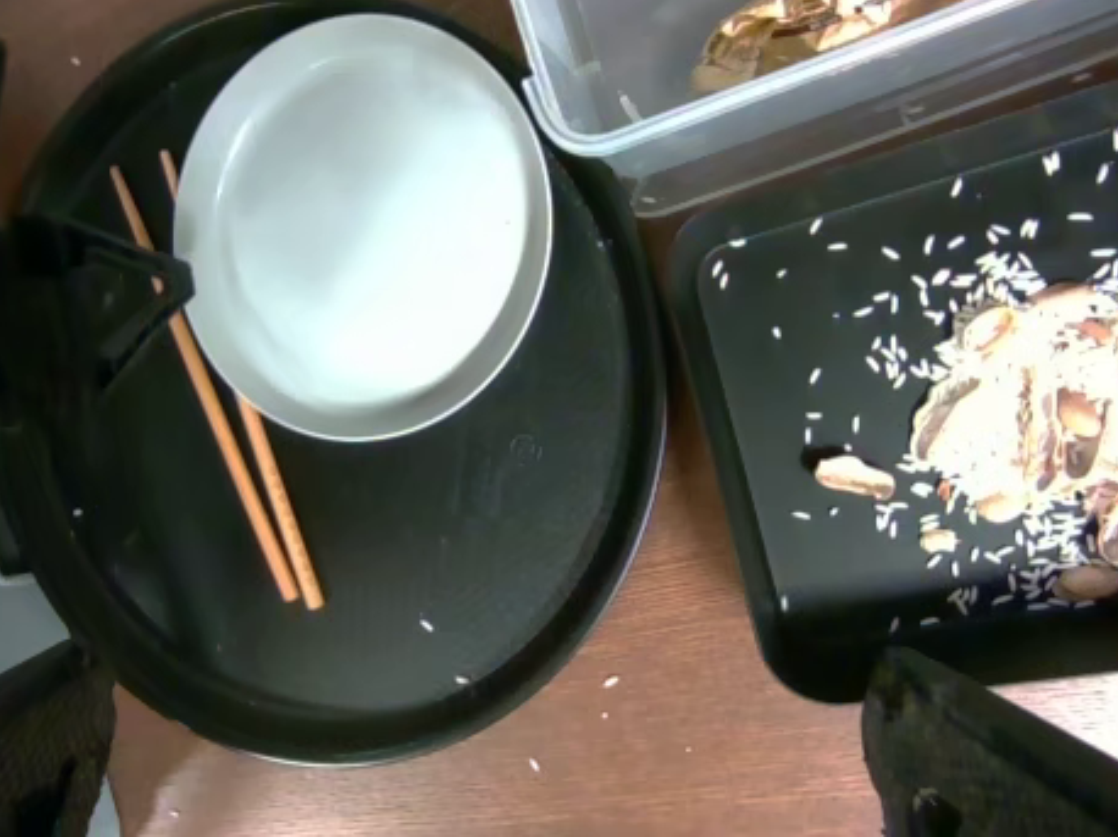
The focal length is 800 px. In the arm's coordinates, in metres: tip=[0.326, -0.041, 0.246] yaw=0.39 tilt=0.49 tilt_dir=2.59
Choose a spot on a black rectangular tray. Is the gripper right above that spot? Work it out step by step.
Black rectangular tray: at (845, 591)
Spot straight below the gripper: (660, 463)
Gap right in the picture ≈ 0.072 m
Gap up in the picture ≈ -0.051 m
Picture right, in the arm's axes = (cos(yaw), sin(yaw)) = (cos(0.39), sin(0.39)) = (0.925, 0.380)
Picture up, in the arm's axes = (-sin(yaw), cos(yaw)) = (-0.380, 0.925)
Move = gap right × picture right + gap up × picture up = 0.072 × (0.925, 0.380) + (-0.051) × (-0.380, 0.925) = (0.086, -0.020) m
Goal = tip + move = (0.326, -0.041) + (0.086, -0.020) = (0.412, -0.061) m
Length of the move = √(0.086² + (-0.020)²) = 0.088 m
Lined up (within 0.02 m)? 0.088 ≥ 0.02, so no
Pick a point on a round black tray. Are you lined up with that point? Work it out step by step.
Round black tray: at (472, 520)
Spot straight below the gripper: (660, 463)
Gap right in the picture ≈ -0.085 m
Gap up in the picture ≈ -0.032 m
Picture right, in the arm's axes = (cos(yaw), sin(yaw)) = (cos(0.39), sin(0.39)) = (0.925, 0.380)
Picture up, in the arm's axes = (-sin(yaw), cos(yaw)) = (-0.380, 0.925)
Move = gap right × picture right + gap up × picture up = -0.085 × (0.925, 0.380) + (-0.032) × (-0.380, 0.925) = (-0.066, -0.062) m
Goal = tip + move = (0.326, -0.041) + (-0.066, -0.062) = (0.260, -0.103) m
Length of the move = √((-0.066)² + (-0.062)²) = 0.091 m
Lined up (within 0.02 m)? 0.091 ≥ 0.02, so no
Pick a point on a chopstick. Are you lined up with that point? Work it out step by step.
Chopstick: at (291, 535)
Spot straight below the gripper: (660, 463)
Gap right in the picture ≈ -0.178 m
Gap up in the picture ≈ -0.046 m
Picture right, in the arm's axes = (cos(yaw), sin(yaw)) = (cos(0.39), sin(0.39)) = (0.925, 0.380)
Picture up, in the arm's axes = (-sin(yaw), cos(yaw)) = (-0.380, 0.925)
Move = gap right × picture right + gap up × picture up = -0.178 × (0.925, 0.380) + (-0.046) × (-0.380, 0.925) = (-0.147, -0.110) m
Goal = tip + move = (0.326, -0.041) + (-0.147, -0.110) = (0.179, -0.151) m
Length of the move = √((-0.147)² + (-0.110)²) = 0.184 m
Lined up (within 0.02 m)? 0.184 ≥ 0.02, so no
